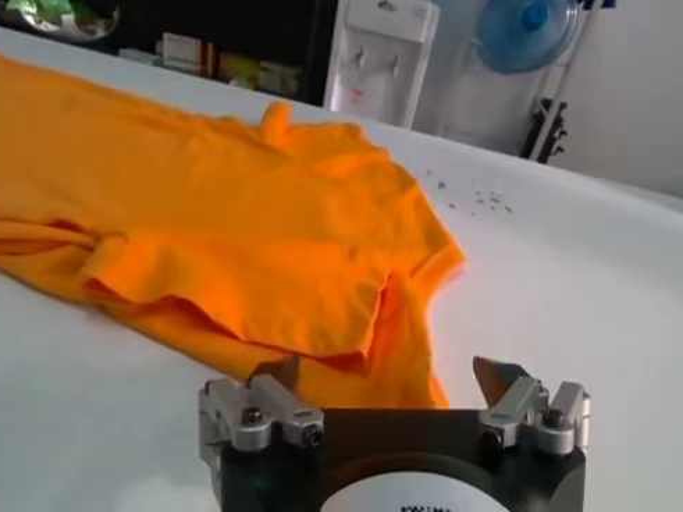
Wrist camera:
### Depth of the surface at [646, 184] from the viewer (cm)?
184

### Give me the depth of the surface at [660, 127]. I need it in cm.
171

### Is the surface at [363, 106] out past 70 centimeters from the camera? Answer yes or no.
Yes

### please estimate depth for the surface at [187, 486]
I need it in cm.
18

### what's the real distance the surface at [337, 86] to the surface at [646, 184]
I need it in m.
1.36

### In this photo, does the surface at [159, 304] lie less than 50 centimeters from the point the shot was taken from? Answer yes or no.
Yes

